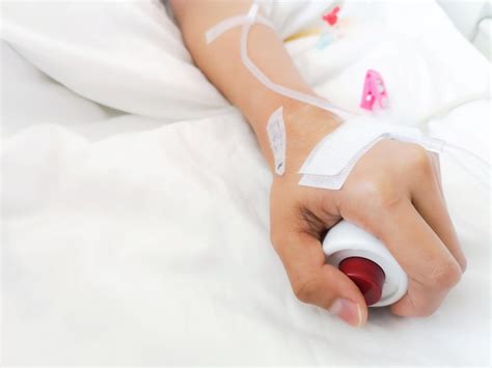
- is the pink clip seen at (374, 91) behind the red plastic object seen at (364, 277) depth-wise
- Yep
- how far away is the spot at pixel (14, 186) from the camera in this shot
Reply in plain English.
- About 31.1 cm from the camera.
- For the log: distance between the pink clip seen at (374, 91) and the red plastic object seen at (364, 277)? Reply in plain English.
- About 15.0 cm, straight-line.
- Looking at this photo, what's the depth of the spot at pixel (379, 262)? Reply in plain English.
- Somewhere near 28.7 cm.
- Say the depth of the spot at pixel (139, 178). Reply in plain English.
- About 33.2 cm from the camera.
